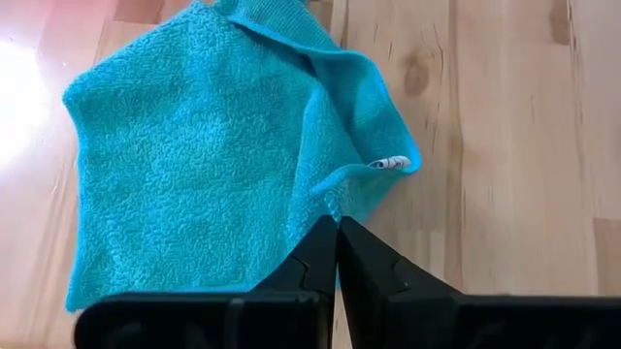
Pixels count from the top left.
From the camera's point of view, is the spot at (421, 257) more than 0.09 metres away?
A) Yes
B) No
A
